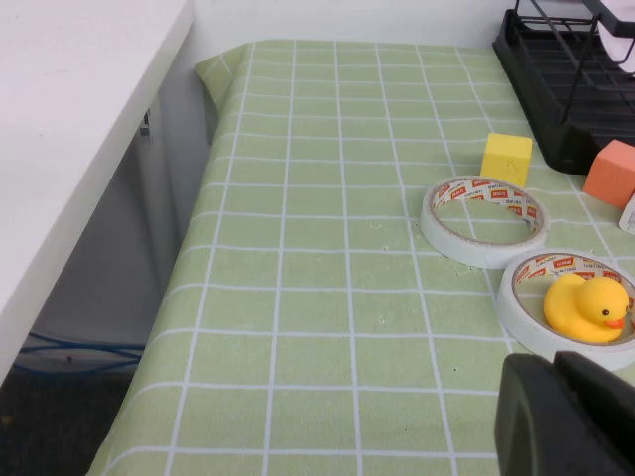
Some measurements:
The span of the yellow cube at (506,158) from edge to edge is 1.4 inches.
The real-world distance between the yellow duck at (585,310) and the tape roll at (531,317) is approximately 1.2 inches.
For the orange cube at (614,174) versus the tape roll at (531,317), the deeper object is the orange cube.
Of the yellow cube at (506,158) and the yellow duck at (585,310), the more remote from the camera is the yellow cube.
